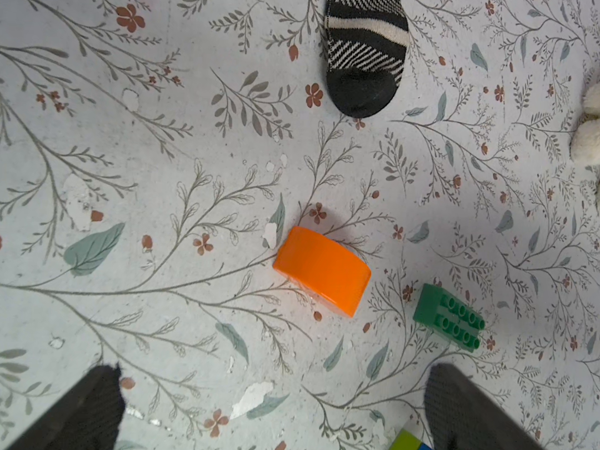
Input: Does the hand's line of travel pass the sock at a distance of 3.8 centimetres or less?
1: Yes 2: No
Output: 2
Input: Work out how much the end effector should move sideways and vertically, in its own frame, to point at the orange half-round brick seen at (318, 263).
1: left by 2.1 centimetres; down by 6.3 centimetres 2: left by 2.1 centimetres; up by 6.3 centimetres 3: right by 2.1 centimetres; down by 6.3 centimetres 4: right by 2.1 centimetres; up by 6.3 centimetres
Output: 3
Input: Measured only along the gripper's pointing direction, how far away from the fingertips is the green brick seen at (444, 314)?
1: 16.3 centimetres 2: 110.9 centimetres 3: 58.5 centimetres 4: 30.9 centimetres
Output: 1
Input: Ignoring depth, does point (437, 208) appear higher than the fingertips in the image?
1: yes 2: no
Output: 1
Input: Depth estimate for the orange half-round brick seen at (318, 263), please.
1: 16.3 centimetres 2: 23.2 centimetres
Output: 2
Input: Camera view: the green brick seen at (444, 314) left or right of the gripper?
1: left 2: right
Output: 2
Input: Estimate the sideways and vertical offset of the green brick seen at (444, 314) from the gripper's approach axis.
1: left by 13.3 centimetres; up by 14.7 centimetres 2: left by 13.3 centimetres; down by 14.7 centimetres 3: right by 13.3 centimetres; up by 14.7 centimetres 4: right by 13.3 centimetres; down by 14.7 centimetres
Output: 4
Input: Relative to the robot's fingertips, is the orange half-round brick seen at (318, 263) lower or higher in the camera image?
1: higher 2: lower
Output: 1
